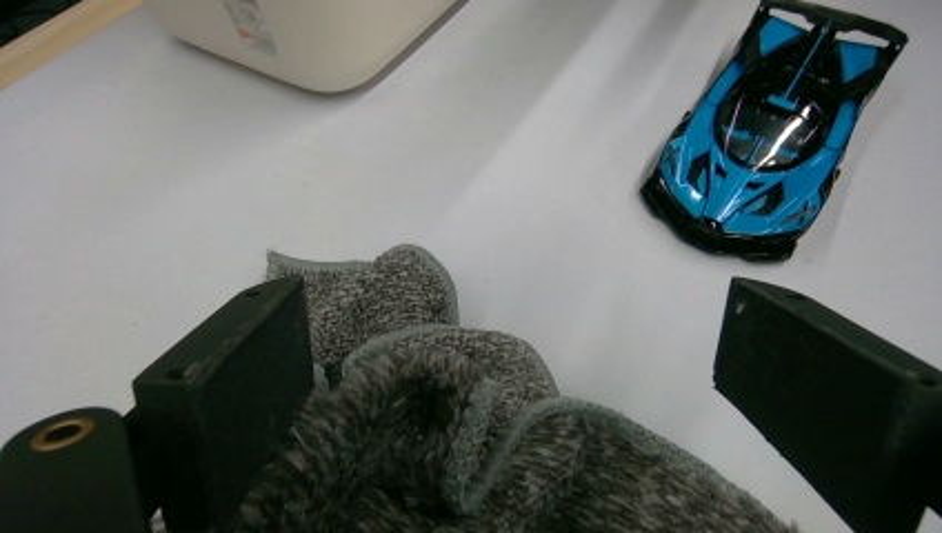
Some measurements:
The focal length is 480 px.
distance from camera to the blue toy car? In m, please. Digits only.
0.203

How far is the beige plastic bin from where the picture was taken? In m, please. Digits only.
0.244

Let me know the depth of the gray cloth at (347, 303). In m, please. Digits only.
0.174

